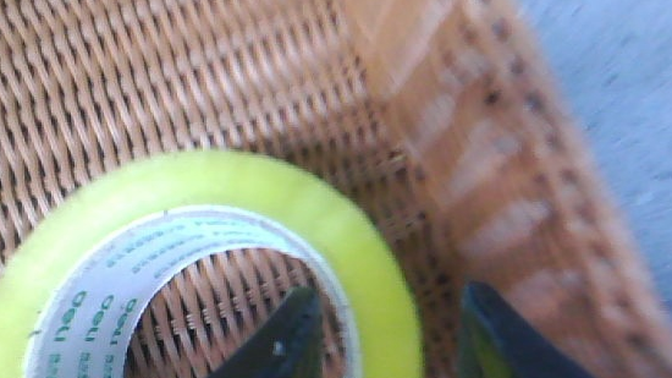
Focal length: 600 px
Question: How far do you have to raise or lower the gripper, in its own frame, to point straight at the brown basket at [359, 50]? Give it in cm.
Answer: up 4.2

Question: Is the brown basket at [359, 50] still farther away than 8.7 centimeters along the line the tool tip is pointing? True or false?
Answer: True.

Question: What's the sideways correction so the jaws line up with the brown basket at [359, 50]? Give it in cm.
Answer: left 0.8

